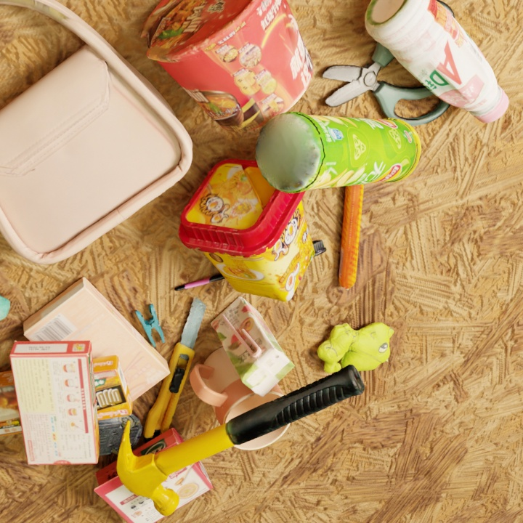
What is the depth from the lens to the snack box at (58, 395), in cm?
70.1
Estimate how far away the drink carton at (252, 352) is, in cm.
75.7
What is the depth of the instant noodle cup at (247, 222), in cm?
69.8
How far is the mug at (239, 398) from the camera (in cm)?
78.9
